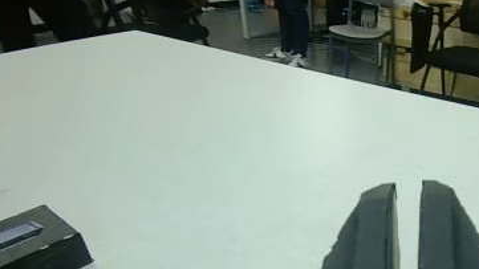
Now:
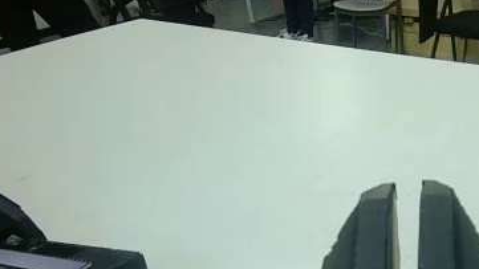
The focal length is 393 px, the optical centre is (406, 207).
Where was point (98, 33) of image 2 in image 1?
[94, 41]
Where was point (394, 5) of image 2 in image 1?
[388, 35]
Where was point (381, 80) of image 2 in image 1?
[374, 112]
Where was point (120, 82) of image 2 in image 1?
[110, 94]
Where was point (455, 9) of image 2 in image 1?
[447, 44]
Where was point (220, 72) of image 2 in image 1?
[214, 91]
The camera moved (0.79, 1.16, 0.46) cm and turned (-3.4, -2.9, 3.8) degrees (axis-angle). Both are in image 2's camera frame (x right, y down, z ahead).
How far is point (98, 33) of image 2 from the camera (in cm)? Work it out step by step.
In image 1: (94, 41)
Lens distortion: small
With the camera's turn undone = (94, 41) rotated by (3.4, 2.9, -3.8) degrees = (107, 40)
Parallax in x = 107 - 98 = 9 px, too small to triangulate
Depth by eye ≈ 73.7 cm
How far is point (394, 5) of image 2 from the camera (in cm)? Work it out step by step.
In image 1: (388, 35)
Lens distortion: small
With the camera's turn undone = (388, 35) rotated by (3.4, 2.9, -3.8) degrees = (395, 8)
Parallax in y = 8 - 5 = 3 px, too small to triangulate
Depth by eye ≈ 243.3 cm
